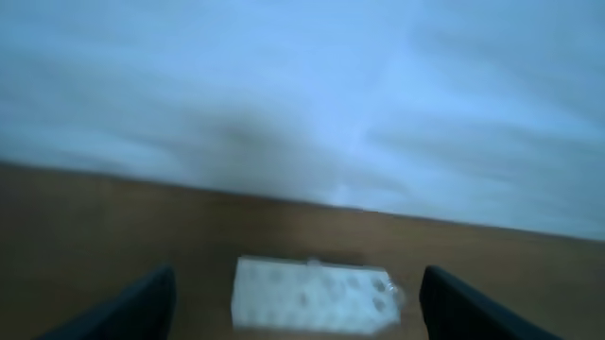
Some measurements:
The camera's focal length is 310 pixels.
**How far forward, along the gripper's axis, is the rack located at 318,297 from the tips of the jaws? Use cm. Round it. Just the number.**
17

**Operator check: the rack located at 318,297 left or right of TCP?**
right

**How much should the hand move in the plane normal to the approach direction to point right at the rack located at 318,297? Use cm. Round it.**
1 right, 20 down

